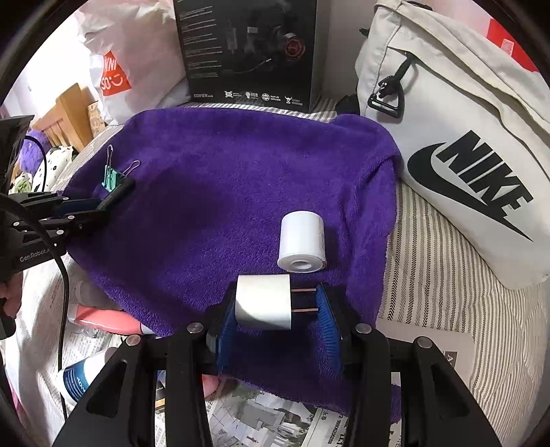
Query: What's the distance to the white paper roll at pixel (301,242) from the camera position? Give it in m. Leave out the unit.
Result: 0.120
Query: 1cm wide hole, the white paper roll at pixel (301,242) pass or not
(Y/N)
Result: N
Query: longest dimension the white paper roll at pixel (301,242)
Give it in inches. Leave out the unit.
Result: 1.5
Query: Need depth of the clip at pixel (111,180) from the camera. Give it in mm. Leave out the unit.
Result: 178
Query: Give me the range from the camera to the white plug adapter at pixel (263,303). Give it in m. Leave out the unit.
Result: 0.097
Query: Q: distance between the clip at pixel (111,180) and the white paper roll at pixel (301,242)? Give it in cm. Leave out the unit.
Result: 22.2
